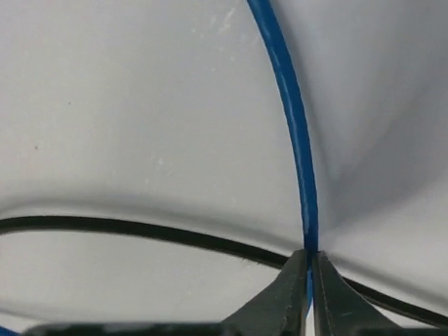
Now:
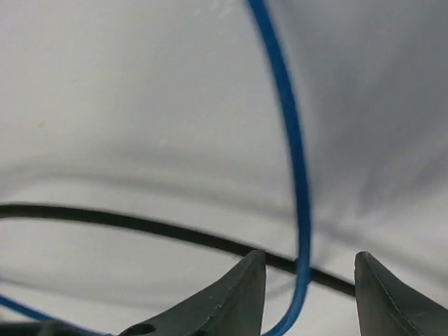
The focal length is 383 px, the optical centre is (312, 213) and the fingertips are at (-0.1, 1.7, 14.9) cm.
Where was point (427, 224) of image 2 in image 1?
[435, 242]
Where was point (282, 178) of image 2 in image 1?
[284, 201]
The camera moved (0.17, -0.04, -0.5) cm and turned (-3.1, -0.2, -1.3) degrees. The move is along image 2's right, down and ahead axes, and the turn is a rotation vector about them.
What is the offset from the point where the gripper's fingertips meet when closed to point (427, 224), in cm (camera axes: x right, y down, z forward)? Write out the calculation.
Same point in image 1: (435, 242)
Lens distortion: small
With the camera's turn undone = (435, 242) rotated by (3.1, 0.2, 1.3) degrees = (436, 224)
Disparity in x = 436 - 427 = 9 px, too small to triangulate
Depth ≈ 16.0 cm
Right of the camera = (x - centre x) * depth / focal length = (427 - 312) * 16.0 / 383 = 4.8 cm
Down from the camera = (y - centre y) * depth / focal length = (224 - 213) * 16.0 / 383 = 0.5 cm
From the fingertips = (right, down, depth) - fingertips = (4.8, 0.5, 16.0) - (-0.1, 1.7, 14.9) = (4.9, -1.2, 1.1) cm
Between the fingers? no
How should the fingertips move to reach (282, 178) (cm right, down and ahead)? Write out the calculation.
Same point in image 1: (284, 201)
Lens distortion: small
With the camera's turn undone = (284, 201) rotated by (3.1, 0.2, 1.3) degrees = (286, 180)
Disparity in x = 286 - 282 = 4 px, too small to triangulate
Depth ≈ 15.2 cm
Right of the camera = (x - centre x) * depth / focal length = (282 - 312) * 15.2 / 383 = -1.2 cm
Down from the camera = (y - centre y) * depth / focal length = (178 - 213) * 15.2 / 383 = -1.4 cm
From the fingertips = (right, down, depth) - fingertips = (-1.2, -1.4, 15.2) - (-0.1, 1.7, 14.9) = (-1.1, -3.1, 0.3) cm
Between the fingers? no
